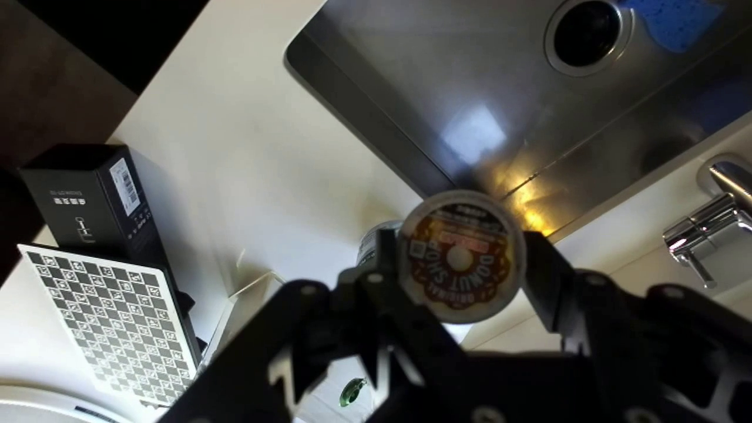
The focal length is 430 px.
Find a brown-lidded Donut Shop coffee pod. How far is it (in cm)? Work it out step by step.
Position in the image: (460, 241)
Endpoints: (462, 190), (462, 323)
Span in the image = 323 - 190 = 133 px
True span ~ 4.9 cm
Distance from the camera = focal length * true span / span in the image = 430 * 4.9 / 133 = 15.8 cm
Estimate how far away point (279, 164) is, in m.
0.526
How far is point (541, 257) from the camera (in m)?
0.148
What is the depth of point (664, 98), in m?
0.640
